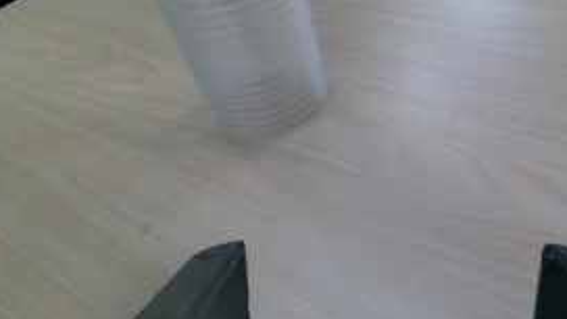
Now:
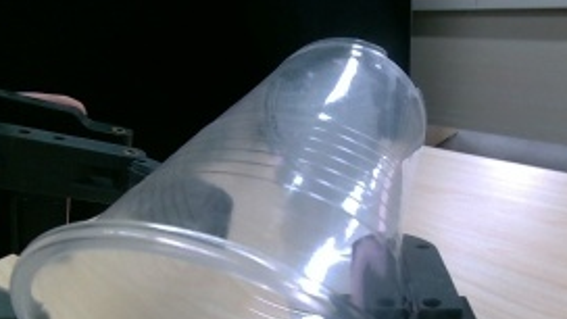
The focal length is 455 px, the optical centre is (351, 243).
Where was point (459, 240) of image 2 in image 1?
out of view
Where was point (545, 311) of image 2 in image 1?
[484, 26]
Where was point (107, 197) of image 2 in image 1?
out of view
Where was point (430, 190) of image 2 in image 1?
out of view
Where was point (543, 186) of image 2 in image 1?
out of view
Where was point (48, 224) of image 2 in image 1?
out of view
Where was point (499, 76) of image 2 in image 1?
out of view
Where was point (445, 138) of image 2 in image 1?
out of view
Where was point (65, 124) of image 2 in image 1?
out of view
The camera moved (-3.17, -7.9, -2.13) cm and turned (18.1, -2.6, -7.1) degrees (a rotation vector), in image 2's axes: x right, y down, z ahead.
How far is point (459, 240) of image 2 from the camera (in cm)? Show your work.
In image 1: out of view, so can't triangulate
Estimated depth ≈ 41.0 cm
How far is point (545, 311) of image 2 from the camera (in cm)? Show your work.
In image 1: (484, 26)
Lens distortion: small
Corrected for the turn = (484, 26) rotated by (-18.1, 2.6, 7.1) degrees = (510, 199)
Shift in y = 199 - 311 = -112 px
Pixels from centre = 199 - 243 = -44 px
Depth = (focal length * move down - pixels from centre * move ahead) / shift = (455 * (-7.9) - (-44) * (-2.13)) / (-112) = (-3594.5 - 93.72) / (-112) = -3688.22 / (-112) = 32.9 cm
